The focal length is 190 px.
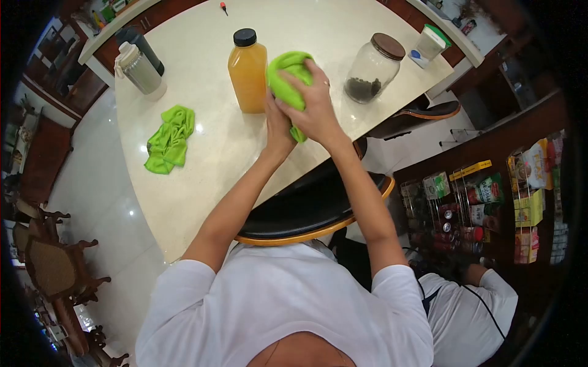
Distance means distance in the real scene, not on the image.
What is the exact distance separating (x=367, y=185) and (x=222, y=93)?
1.444ft

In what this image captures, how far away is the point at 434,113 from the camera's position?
0.48 m

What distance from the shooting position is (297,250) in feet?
1.20

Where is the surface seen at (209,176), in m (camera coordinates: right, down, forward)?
(-0.195, -0.010, 0.432)

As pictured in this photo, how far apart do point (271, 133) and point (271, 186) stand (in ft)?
0.45

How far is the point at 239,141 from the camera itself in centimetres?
45.0

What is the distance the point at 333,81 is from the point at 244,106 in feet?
0.95

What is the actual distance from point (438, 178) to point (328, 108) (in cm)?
89.0

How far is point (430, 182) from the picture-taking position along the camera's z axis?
0.80m

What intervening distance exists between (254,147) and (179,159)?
0.652 feet

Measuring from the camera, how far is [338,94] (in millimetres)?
496

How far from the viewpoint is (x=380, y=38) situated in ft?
0.98

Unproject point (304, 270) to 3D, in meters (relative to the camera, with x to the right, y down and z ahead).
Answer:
(0.023, 0.132, 0.251)

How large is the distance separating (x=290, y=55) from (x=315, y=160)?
259 millimetres

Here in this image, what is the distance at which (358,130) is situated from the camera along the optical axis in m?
0.48

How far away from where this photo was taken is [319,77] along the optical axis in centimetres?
27.4

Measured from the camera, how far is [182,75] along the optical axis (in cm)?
46.6

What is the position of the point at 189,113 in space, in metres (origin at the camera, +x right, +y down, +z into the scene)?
(-0.272, -0.184, 0.438)
